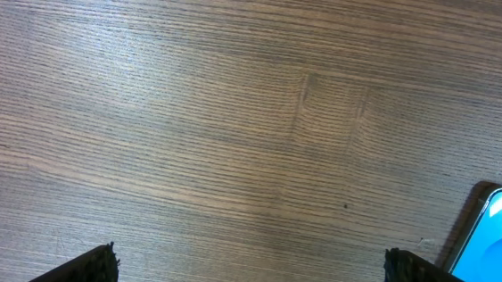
In this picture, the phone is left of the gripper or right? -> Right.
Need depth of the phone from the camera. -> Approx. 191 millimeters.
